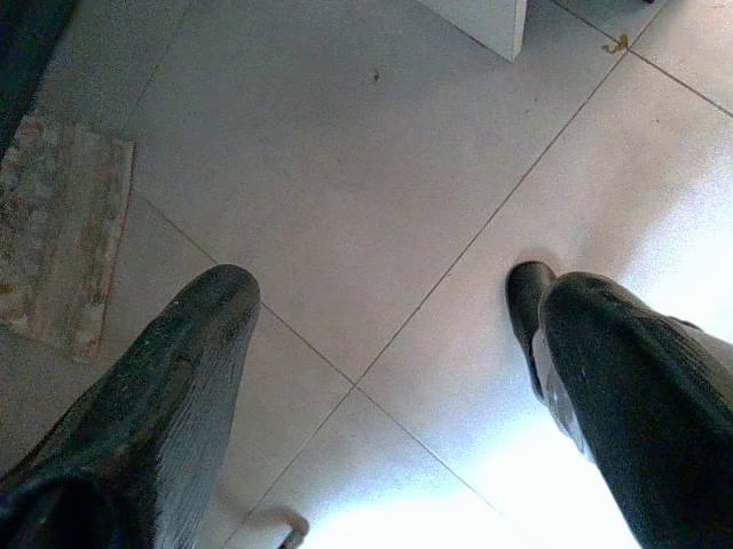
Question: the spot at (557, 294) or the spot at (570, 125) nearer to camera
Answer: The spot at (557, 294)

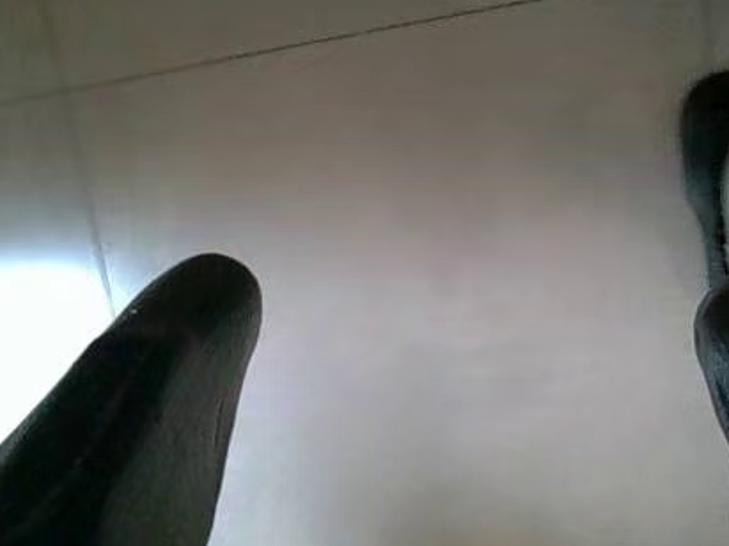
Question: the spot at (664, 296) or the spot at (66, 392) nearer to camera
Answer: The spot at (66, 392)

